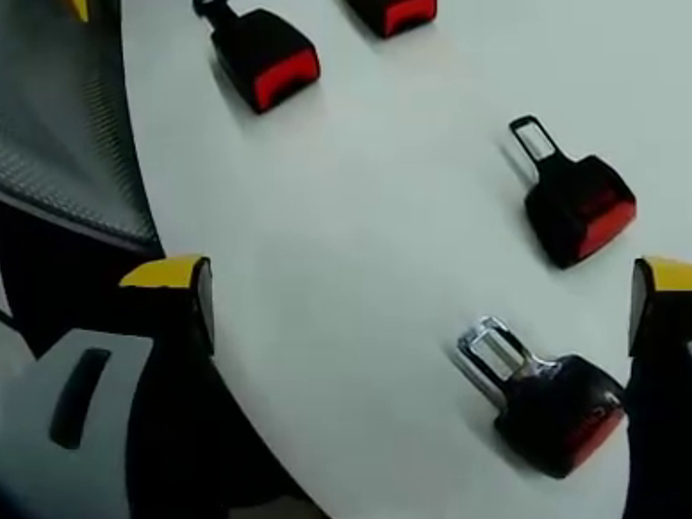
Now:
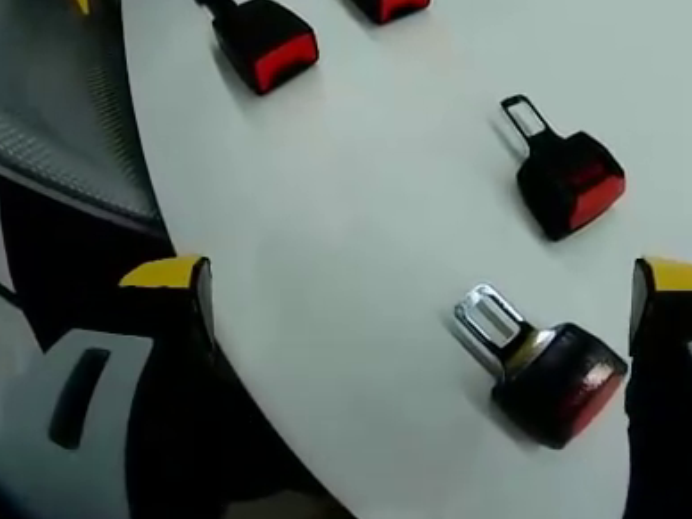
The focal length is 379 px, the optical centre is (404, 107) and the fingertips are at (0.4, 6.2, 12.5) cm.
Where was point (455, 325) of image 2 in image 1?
[459, 357]
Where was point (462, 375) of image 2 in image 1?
[464, 404]
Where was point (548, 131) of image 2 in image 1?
[558, 154]
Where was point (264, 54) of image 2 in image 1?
[264, 71]
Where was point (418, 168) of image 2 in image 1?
[423, 191]
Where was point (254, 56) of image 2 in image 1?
[253, 73]
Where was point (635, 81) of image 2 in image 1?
[644, 96]
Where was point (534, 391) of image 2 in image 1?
[537, 423]
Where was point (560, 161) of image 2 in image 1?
[570, 187]
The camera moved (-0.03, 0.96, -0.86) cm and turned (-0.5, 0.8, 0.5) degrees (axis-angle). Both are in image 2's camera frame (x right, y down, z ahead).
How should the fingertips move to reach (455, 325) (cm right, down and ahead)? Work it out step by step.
In image 1: (459, 357)
Lens distortion: too large to triangulate
Estimated depth ≈ 15.7 cm
Right of the camera ≈ 2.4 cm
Down from the camera ≈ 10.4 cm
From the fingertips = (right, down, depth) − fingertips = (2.4, 10.4, 15.7) − (0.4, 6.2, 12.5) = (2.0, 4.2, 3.2) cm
Between the fingers? no
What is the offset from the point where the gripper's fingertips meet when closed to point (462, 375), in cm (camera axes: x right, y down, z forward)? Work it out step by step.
In image 1: (464, 404)
Lens distortion: too large to triangulate
Estimated depth ≈ 14.0 cm
Right of the camera ≈ 2.7 cm
Down from the camera ≈ 12.3 cm
From the fingertips = (right, down, depth) − fingertips = (2.7, 12.3, 14.0) − (0.4, 6.2, 12.5) = (2.3, 6.1, 1.5) cm
Between the fingers? no
